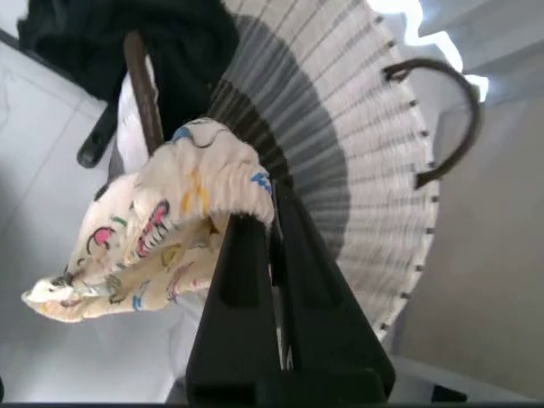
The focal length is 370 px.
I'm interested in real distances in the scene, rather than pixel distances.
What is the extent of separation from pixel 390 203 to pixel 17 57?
0.672 metres

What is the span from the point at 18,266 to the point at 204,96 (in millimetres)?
491

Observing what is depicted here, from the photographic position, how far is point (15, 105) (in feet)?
1.985

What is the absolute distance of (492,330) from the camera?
87.5 centimetres

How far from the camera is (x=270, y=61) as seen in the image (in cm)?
59.1

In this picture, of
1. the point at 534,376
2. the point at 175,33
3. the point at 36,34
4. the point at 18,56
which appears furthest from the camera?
the point at 534,376

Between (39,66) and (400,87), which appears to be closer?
(400,87)

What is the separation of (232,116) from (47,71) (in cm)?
35.3

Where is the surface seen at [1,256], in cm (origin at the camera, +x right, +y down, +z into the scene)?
(-46.3, 9.1, 58.2)

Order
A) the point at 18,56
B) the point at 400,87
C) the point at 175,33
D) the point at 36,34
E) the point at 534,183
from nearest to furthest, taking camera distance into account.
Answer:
1. the point at 175,33
2. the point at 36,34
3. the point at 400,87
4. the point at 18,56
5. the point at 534,183

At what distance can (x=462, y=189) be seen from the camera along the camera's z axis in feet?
3.524

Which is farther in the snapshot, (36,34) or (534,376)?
(534,376)

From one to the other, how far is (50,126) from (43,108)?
3.5 centimetres

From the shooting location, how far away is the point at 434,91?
4.112 ft

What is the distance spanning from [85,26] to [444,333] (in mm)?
995

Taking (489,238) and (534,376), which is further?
(489,238)

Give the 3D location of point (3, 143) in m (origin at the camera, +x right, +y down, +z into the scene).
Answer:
(-0.468, -0.106, 0.593)

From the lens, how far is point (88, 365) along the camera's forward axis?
2.106 feet

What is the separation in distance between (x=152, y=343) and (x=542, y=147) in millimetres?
1039

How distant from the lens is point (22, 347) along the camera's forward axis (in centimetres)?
58.9

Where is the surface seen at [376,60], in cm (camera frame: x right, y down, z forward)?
(12.8, -17.7, 46.6)

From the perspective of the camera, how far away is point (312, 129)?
605mm

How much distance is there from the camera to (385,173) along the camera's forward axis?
503 millimetres
